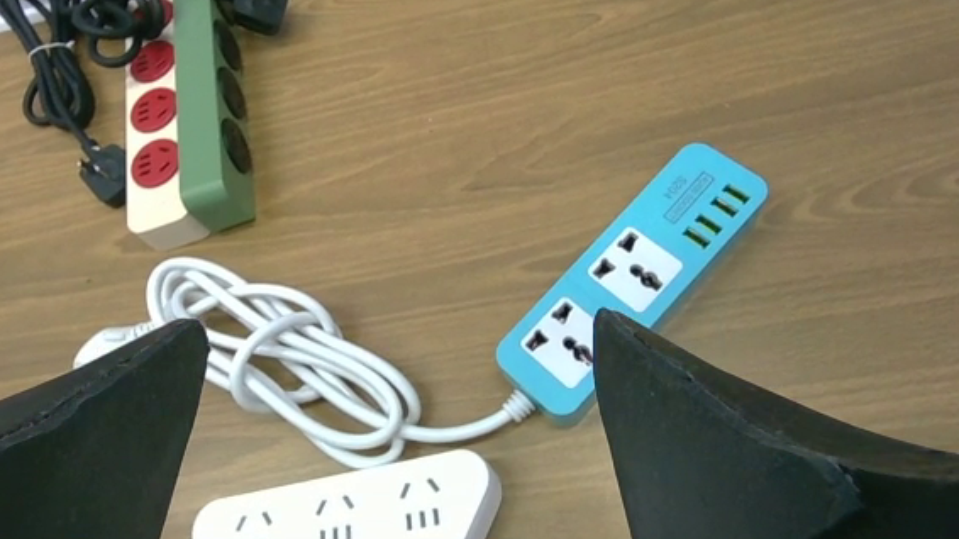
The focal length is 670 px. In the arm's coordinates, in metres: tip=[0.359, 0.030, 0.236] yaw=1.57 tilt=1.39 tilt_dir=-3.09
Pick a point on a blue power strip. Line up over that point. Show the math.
Blue power strip: pixel (637, 282)
Spot straight below the gripper: (518, 483)
Error right in the image ≈ 0.069 m
Error up in the image ≈ 0.084 m
Image right, in the arm's axes = (cos(yaw), sin(yaw)) = (cos(1.57), sin(1.57)) = (0.001, 1.000)
Image up, in the arm's axes = (-sin(yaw), cos(yaw)) = (-1.000, 0.001)
Move = error right × image right + error up × image up = 0.069 × (0.001, 1.000) + 0.084 × (-1.000, 0.001) = (-0.084, 0.069) m
Target = tip + move = (0.359, 0.030) + (-0.084, 0.069) = (0.275, 0.099) m
Length of the move = √((-0.084)² + 0.069²) = 0.109 m
Lined up before moving (within 0.02 m)? 0.109 ≥ 0.02, so no
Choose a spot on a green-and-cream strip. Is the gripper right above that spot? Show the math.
Green-and-cream strip: pixel (180, 87)
Spot straight below the gripper: (518, 483)
Error right in the image ≈ -0.194 m
Error up in the image ≈ 0.246 m
Image right, in the arm's axes = (cos(yaw), sin(yaw)) = (cos(1.57), sin(1.57)) = (0.001, 1.000)
Image up, in the arm's axes = (-sin(yaw), cos(yaw)) = (-1.000, 0.001)
Move = error right × image right + error up × image up = -0.194 × (0.001, 1.000) + 0.246 × (-1.000, 0.001) = (-0.246, -0.194) m
Target = tip + move = (0.359, 0.030) + (-0.246, -0.194) = (0.113, -0.164) m
Length of the move = √((-0.246)² + (-0.194)²) = 0.313 m
Lined up (within 0.02 m)? 0.313 ≥ 0.02, so no
